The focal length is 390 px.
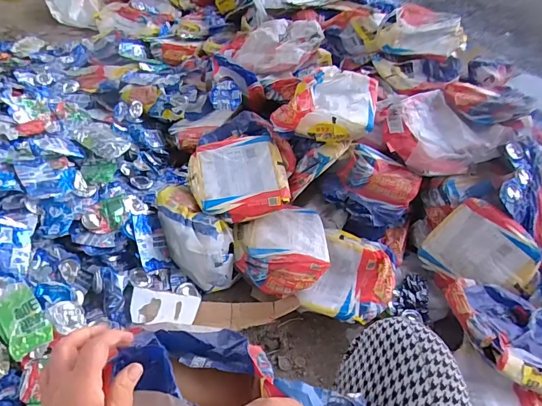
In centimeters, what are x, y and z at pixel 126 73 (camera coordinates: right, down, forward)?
(-55.9, -50.5, 152.1)

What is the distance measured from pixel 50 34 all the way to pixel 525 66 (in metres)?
2.41

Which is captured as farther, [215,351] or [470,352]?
[470,352]

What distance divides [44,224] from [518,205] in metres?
1.17

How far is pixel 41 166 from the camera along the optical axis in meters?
1.04

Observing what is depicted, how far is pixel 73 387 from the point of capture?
1.133 ft

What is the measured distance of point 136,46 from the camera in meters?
1.66

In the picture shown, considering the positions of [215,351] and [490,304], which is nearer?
[215,351]

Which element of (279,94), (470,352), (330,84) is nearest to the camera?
(470,352)

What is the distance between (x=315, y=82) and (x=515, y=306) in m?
0.76

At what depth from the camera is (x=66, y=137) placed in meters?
1.17

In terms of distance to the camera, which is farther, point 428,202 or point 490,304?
point 428,202

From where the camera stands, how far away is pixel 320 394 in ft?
1.44

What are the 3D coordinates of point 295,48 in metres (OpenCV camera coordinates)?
(0.083, -0.515, 1.306)

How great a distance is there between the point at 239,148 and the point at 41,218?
0.53 meters

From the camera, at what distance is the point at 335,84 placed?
1129mm

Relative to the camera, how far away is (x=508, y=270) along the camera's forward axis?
0.94 meters

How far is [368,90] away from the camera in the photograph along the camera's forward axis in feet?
3.71

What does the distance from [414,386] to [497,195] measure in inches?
30.42

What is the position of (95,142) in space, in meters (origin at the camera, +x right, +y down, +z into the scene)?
(-0.529, -0.182, 1.183)

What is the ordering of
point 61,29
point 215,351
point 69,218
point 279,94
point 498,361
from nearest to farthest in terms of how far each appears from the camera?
point 215,351 → point 498,361 → point 69,218 → point 279,94 → point 61,29

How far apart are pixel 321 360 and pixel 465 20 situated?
2.44m

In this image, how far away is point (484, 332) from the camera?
0.74 metres
